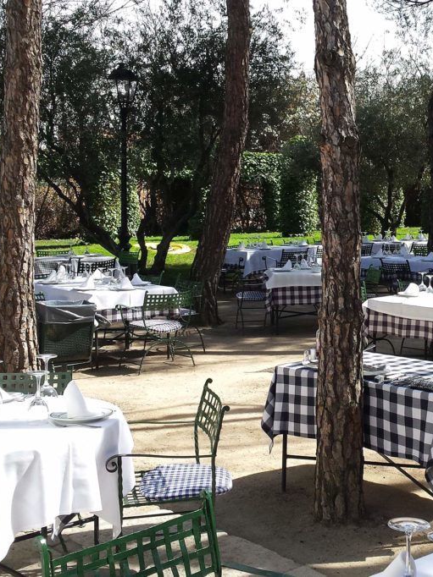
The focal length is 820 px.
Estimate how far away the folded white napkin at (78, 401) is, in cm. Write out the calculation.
Edges: (70, 381), (84, 418)
Physical span: about 19.2 cm
Span in pixels = sqrt((84 - 70)^2 + (418 - 381)^2) = 40 px
Depth = focal length * physical span / span in pixels = 820 * 19.2 / 40 = 393.6 cm
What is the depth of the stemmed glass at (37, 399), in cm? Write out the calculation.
Edges: (38, 370), (38, 414)
Physical span: about 22.2 cm
Span in pixels = 414 - 370 = 44 px
Depth = focal length * physical span / span in pixels = 820 * 22.2 / 44 = 413.7 cm
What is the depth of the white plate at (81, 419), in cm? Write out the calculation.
Edges: (49, 417), (113, 413)
Physical span: about 31.2 cm
Span in pixels = sqrt((113 - 49)^2 + (417 - 413)^2) = 64 px
Depth = focal length * physical span / span in pixels = 820 * 31.2 / 64 = 399.8 cm
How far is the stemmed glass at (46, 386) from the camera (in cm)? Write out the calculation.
Edges: (47, 353), (48, 397)
Physical span: about 22.3 cm
Span in pixels = sqrt((48 - 47)^2 + (397 - 353)^2) = 44 px
Depth = focal length * physical span / span in pixels = 820 * 22.3 / 44 = 415.6 cm
